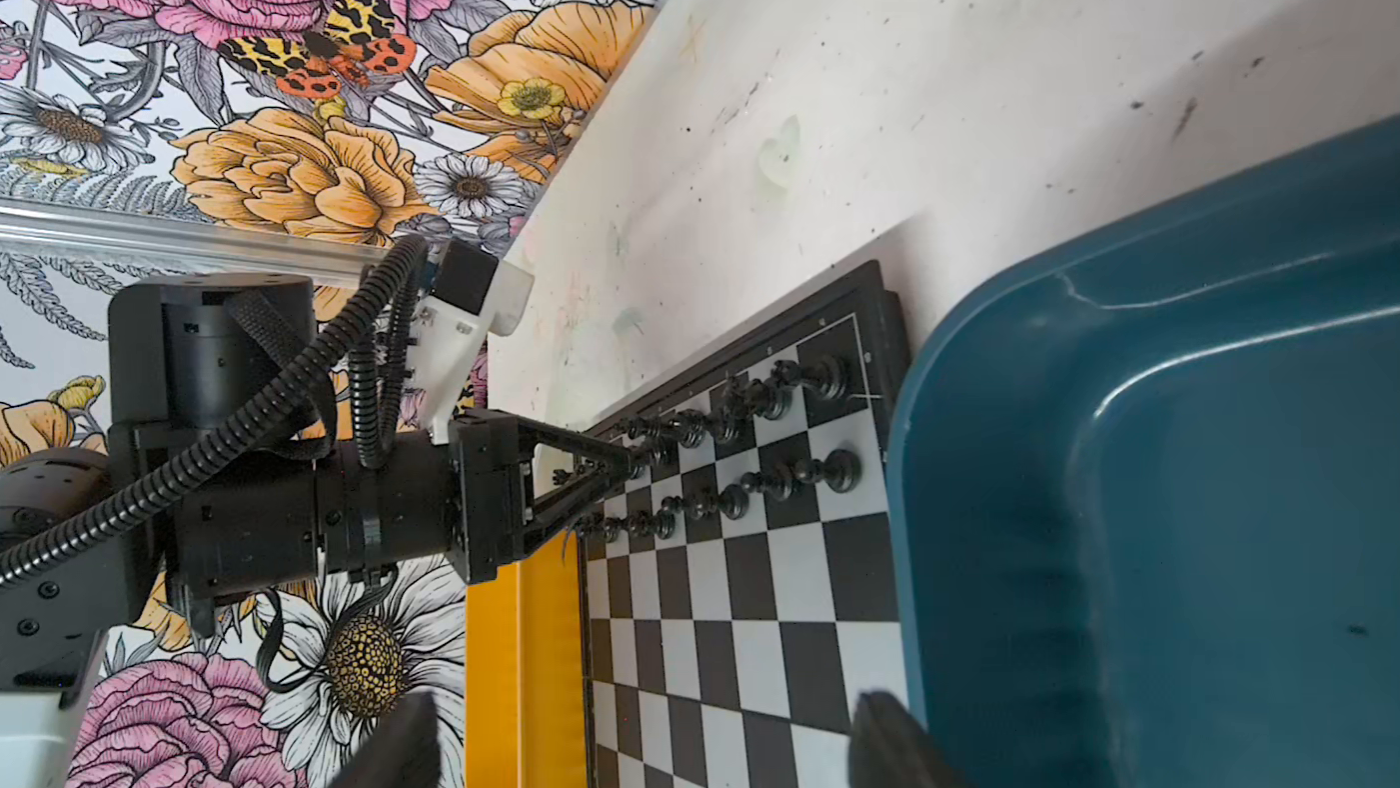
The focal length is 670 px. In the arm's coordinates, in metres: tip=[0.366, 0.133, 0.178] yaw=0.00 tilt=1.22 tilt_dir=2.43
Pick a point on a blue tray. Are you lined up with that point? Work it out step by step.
Blue tray: at (1257, 454)
Where the gripper would land if lowered straight down: (1229, 625)
Offset right in the image: about 0.012 m
Offset up in the image: about 0.038 m
Image right, in the arm's axes = (cos(yaw), sin(yaw)) = (cos(0.00), sin(0.00)) = (1.000, 0.000)
Image up, in the arm's axes = (-sin(yaw), cos(yaw)) = (0.000, 1.000)
Move = offset right * image right + offset up * image up = 0.012 * (1.000, 0.000) + 0.038 * (0.000, 1.000) = (0.012, 0.038) m
Goal = tip + move = (0.366, 0.133) + (0.012, 0.038) = (0.378, 0.171) m
Distance to move = sqrt(0.012^2 + 0.038^2) = 0.040 m
Lined up (within 0.02 m)? 0.040 >= 0.02, so no
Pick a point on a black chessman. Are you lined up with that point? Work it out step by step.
Black chessman: at (824, 375)
Where the gripper would land if lowered straight down: (1229, 625)
Offset right in the image: about -0.110 m
Offset up in the image: about 0.072 m
Image right, in the arm's axes = (cos(yaw), sin(yaw)) = (cos(0.00), sin(0.00)) = (1.000, 0.000)
Image up, in the arm's axes = (-sin(yaw), cos(yaw)) = (0.000, 1.000)
Move = offset right * image right + offset up * image up = -0.110 * (1.000, 0.000) + 0.072 * (0.000, 1.000) = (-0.110, 0.072) m
Goal = tip + move = (0.366, 0.133) + (-0.110, 0.072) = (0.256, 0.205) m
Distance to move = sqrt((-0.110)^2 + 0.072^2) = 0.131 m
Lined up (within 0.02 m)? 0.131 >= 0.02, so no
